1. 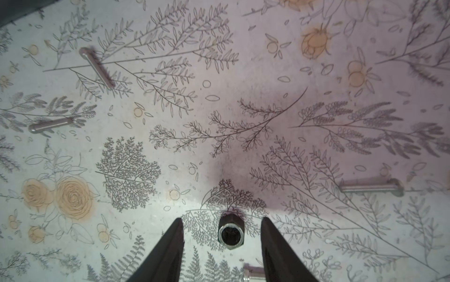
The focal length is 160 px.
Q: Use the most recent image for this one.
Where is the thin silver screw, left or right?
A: Left.
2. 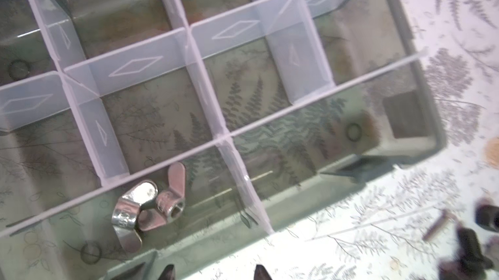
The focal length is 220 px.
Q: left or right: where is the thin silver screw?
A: Right.
